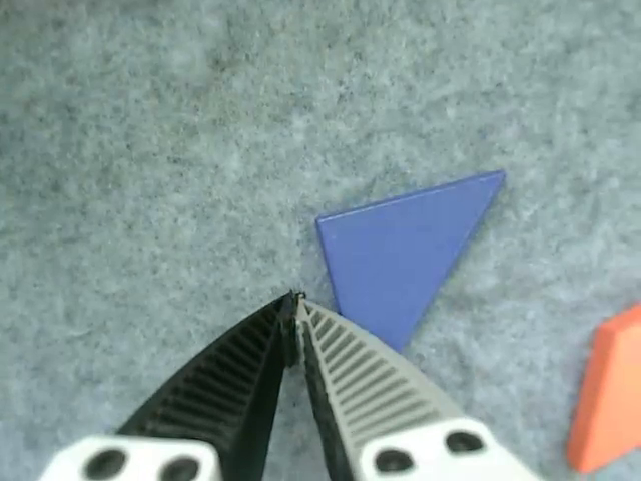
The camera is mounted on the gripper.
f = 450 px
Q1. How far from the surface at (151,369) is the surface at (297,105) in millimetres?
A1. 83 millimeters

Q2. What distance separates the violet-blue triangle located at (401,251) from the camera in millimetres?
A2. 112 millimeters

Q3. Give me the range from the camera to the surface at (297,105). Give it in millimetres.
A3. 120 millimeters

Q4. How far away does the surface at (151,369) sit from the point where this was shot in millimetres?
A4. 127 millimeters

